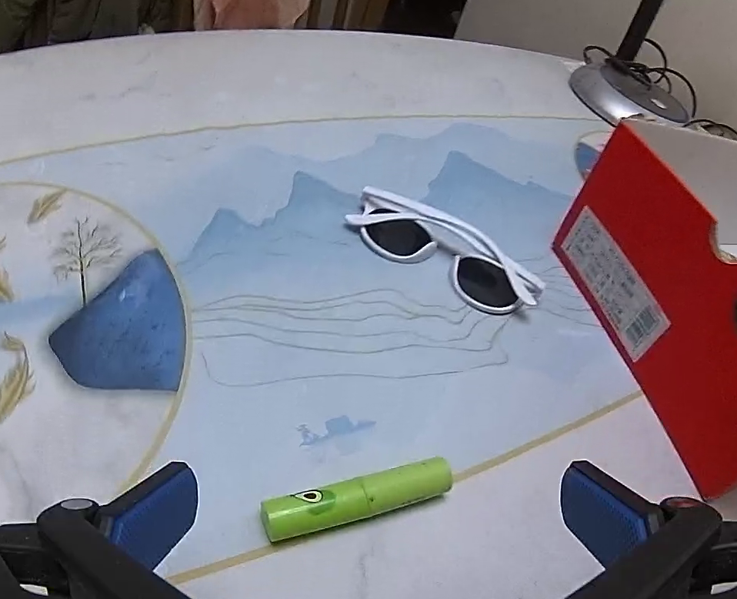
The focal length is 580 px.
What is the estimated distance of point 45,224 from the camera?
30.4 cm

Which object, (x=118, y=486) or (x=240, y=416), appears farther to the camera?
(x=240, y=416)

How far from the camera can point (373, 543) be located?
22.7 cm

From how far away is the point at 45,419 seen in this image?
0.227m

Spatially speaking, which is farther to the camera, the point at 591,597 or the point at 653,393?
the point at 653,393

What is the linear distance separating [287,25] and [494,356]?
3.287 feet

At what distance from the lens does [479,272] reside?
0.352m

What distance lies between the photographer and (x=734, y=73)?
0.697 metres

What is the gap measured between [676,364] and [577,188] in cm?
21.9

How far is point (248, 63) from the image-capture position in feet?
1.594

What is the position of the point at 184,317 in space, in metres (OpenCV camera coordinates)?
(-0.094, 0.009, 0.285)

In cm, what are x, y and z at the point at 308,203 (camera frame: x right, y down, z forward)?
(-3.9, -6.2, 36.8)

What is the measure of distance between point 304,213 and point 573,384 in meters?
0.194

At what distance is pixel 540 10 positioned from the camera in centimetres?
100.1

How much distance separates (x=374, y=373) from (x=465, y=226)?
11.4cm

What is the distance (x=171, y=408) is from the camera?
248 millimetres

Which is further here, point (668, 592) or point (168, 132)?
point (168, 132)
